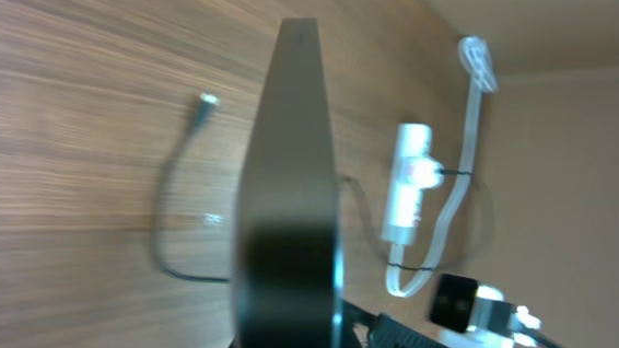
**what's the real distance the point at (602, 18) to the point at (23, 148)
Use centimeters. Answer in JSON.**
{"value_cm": 80.3}

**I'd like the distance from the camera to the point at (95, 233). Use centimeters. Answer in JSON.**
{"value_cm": 27.3}

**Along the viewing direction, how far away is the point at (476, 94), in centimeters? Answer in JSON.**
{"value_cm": 82.3}

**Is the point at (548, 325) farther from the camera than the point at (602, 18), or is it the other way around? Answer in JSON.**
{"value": "point at (548, 325)"}

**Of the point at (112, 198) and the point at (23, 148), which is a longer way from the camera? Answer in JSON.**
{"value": "point at (112, 198)"}

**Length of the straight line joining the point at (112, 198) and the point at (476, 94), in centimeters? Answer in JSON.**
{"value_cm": 79.4}

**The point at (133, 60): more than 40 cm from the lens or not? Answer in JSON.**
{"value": false}

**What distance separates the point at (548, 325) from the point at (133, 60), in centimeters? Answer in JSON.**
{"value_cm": 93.1}

